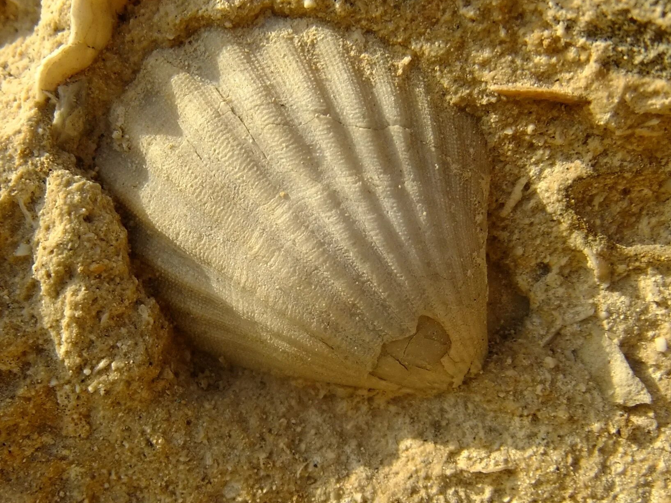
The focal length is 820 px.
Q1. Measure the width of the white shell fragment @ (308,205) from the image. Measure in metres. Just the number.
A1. 0.030

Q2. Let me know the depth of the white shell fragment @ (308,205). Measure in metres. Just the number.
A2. 0.054

